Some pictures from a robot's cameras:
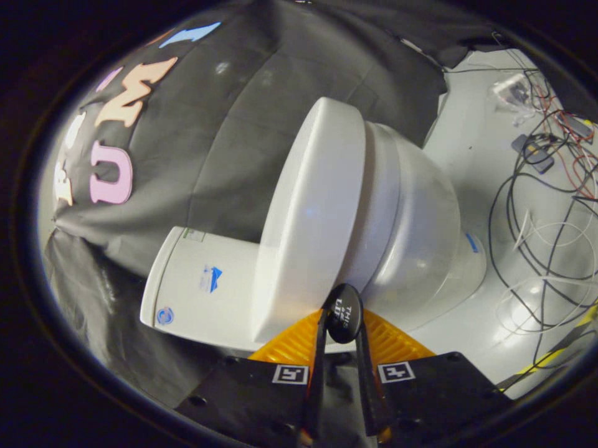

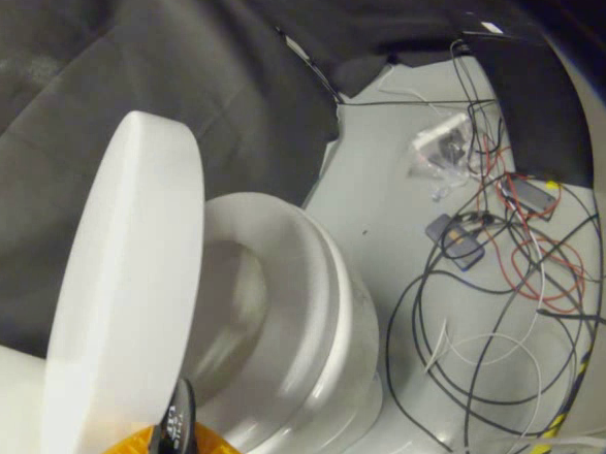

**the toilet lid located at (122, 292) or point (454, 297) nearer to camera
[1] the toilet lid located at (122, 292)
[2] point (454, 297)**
[1]

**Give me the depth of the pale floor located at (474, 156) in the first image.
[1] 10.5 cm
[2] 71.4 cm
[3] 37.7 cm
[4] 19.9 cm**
[3]

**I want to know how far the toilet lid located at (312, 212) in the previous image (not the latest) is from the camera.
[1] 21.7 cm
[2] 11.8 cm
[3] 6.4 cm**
[2]

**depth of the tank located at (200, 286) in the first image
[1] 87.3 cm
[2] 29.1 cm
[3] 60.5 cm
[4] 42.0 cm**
[4]

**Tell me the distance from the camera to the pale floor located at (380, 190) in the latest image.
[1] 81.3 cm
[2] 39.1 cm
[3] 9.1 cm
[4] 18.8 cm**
[1]

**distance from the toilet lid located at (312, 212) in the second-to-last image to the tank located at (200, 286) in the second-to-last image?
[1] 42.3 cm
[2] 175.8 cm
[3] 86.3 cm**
[1]

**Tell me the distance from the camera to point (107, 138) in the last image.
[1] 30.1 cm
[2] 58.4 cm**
[2]

